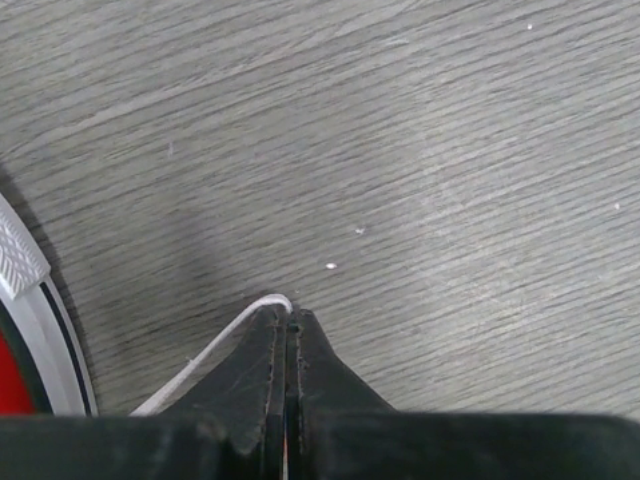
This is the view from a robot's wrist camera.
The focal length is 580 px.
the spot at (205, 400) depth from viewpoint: 9 cm
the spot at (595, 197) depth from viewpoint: 16 cm
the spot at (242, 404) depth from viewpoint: 8 cm
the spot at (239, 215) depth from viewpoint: 15 cm
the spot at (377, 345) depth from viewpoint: 16 cm
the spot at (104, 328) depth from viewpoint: 15 cm
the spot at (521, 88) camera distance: 16 cm
